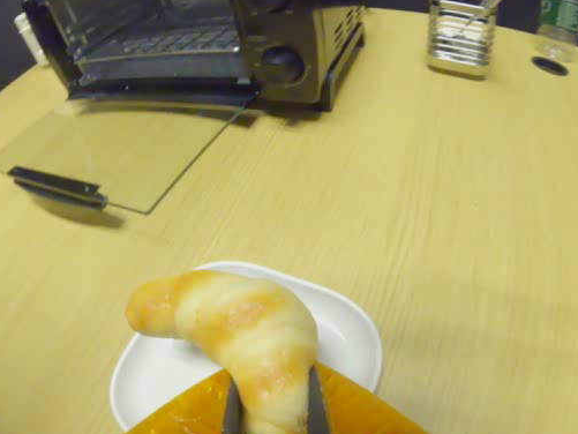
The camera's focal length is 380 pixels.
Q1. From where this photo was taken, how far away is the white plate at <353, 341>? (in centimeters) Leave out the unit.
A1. 19.3

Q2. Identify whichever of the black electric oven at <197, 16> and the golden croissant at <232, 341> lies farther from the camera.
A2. black electric oven

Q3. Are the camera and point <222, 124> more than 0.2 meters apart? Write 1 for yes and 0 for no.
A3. 1

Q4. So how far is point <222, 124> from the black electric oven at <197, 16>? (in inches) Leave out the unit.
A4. 11.2

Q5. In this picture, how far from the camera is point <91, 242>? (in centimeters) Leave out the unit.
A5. 27.5

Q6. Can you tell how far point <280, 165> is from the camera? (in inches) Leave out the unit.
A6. 11.9

